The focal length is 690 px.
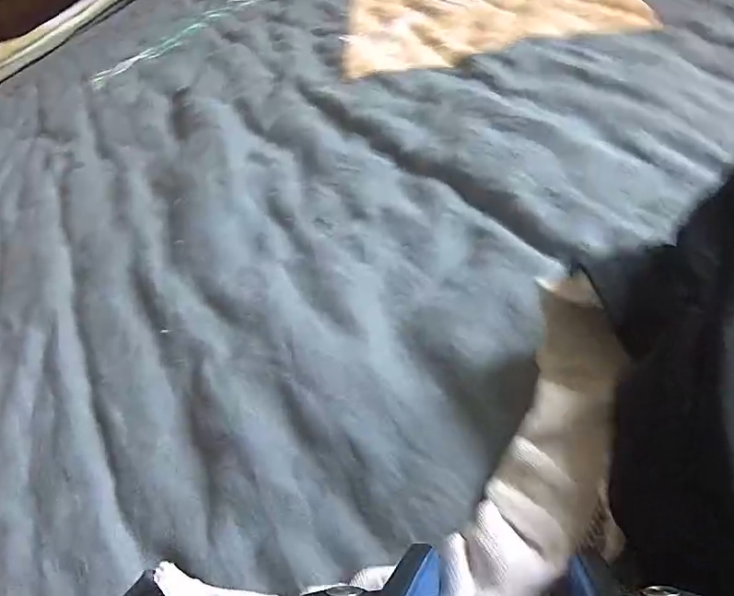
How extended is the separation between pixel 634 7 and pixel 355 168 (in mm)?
214

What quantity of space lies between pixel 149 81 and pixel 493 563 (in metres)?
0.504

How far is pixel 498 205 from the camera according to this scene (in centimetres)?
27.1

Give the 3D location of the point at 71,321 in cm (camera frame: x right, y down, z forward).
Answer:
(-14.6, 0.7, 31.6)

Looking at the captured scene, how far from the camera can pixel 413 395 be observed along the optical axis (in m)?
0.212

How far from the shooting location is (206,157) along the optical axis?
39.2 centimetres

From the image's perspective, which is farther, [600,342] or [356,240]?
[356,240]

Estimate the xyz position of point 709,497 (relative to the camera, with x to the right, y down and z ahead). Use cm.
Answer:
(6.8, 3.9, 12.1)

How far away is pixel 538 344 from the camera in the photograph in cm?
21.1

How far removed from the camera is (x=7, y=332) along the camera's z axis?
0.334 m

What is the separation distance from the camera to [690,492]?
0.125 metres

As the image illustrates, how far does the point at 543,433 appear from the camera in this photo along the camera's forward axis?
0.180 meters

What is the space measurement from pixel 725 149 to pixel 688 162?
2.0 centimetres

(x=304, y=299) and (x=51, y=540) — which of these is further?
(x=304, y=299)

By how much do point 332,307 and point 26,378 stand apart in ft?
0.520

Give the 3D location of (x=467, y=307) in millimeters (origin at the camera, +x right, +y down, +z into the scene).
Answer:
(34, 3, 234)

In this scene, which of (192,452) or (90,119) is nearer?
(192,452)

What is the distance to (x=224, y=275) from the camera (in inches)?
11.62

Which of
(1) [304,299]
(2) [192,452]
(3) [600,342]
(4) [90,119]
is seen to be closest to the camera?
(3) [600,342]

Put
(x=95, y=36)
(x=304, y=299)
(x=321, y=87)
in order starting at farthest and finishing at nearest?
(x=95, y=36) → (x=321, y=87) → (x=304, y=299)

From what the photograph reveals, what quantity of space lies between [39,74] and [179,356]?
65.1cm

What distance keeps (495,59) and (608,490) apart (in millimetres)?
283

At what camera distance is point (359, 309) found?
251 mm
